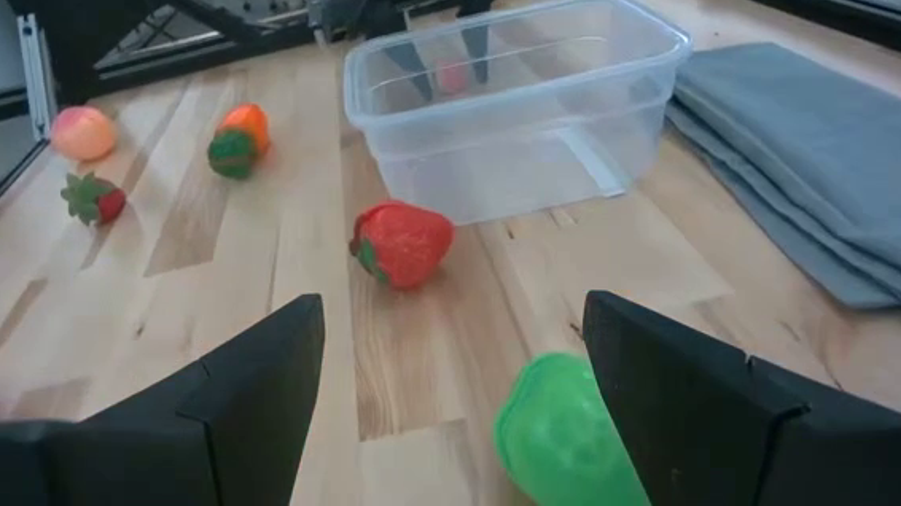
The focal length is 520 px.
What is the projected distance from the fingertips to the red toy strawberry at <398, 245> along the approach direction in millimeters? Just the number.
Answer: 136
Which way, and how far, should the hand shift sideways to be centered on the red toy strawberry at <398, 245> in millimeters? Just the number. Count right as positive.
Answer: -14
